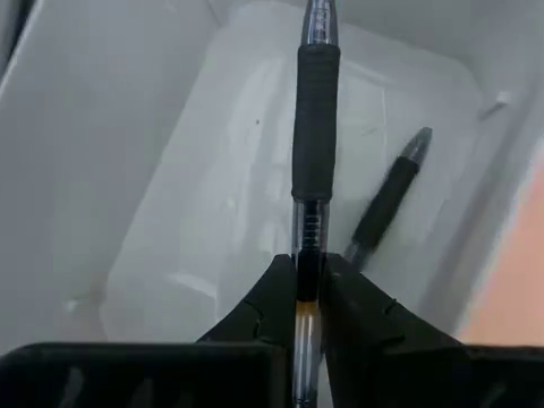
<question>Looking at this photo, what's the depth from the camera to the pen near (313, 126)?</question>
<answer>The pen near (313, 126) appears at a camera distance of 9.1 cm.</answer>
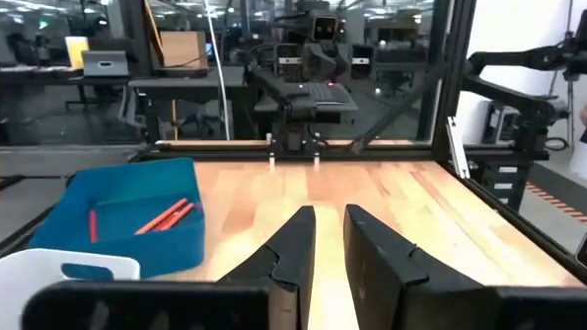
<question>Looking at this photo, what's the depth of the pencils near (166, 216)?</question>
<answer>The pencils near (166, 216) appears at a camera distance of 52.0 cm.</answer>
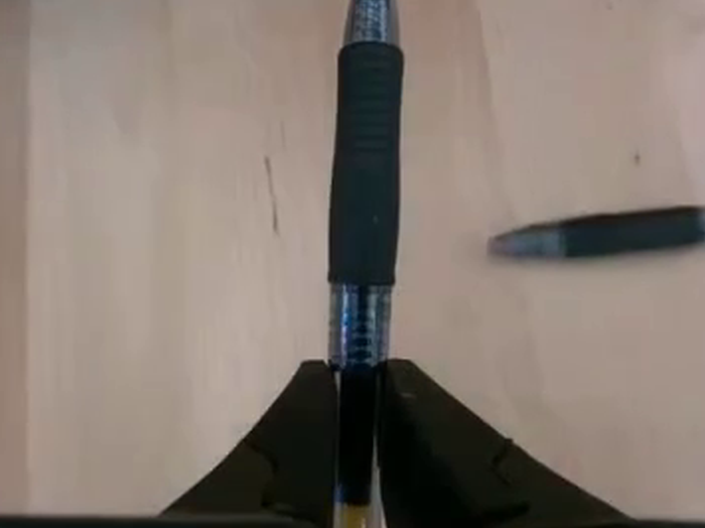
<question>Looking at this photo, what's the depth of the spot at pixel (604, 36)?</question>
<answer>The spot at pixel (604, 36) appears at a camera distance of 19.4 cm.</answer>
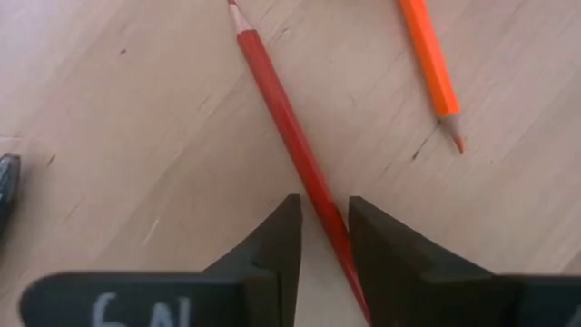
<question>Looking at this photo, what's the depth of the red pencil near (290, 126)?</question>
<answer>The red pencil near (290, 126) appears at a camera distance of 9.0 cm.</answer>
